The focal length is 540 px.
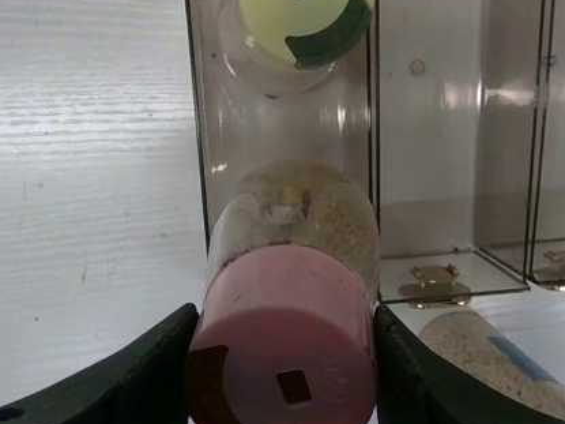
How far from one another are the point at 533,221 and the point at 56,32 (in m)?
0.290

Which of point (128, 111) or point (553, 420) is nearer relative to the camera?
point (553, 420)

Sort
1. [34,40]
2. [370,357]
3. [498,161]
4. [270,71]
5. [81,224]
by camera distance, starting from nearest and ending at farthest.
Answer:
[370,357]
[270,71]
[34,40]
[81,224]
[498,161]

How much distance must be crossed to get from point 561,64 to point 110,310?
0.977ft

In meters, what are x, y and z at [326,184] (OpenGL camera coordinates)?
(0.016, 0.009, -0.190)

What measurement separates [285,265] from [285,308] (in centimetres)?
1.6

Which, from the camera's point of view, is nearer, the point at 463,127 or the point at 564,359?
the point at 463,127

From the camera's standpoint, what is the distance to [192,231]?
0.305 metres

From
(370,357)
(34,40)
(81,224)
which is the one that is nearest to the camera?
(370,357)

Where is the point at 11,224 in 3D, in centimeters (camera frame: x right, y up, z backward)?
(-14.6, -0.7, -29.3)

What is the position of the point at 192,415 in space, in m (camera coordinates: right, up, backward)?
(-0.021, -0.048, -0.124)

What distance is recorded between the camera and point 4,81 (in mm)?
279

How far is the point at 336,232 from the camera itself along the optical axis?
16.3 centimetres

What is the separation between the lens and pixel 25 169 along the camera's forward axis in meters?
0.288

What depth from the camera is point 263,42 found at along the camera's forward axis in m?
0.184

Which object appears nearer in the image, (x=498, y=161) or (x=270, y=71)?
(x=270, y=71)

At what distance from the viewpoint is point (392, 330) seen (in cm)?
12.0

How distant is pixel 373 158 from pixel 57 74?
17.3 centimetres

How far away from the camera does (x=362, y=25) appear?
18.6 centimetres

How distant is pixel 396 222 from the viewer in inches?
12.50

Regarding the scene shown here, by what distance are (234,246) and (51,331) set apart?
206mm

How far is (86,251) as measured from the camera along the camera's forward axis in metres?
0.300

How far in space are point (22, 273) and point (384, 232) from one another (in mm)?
207
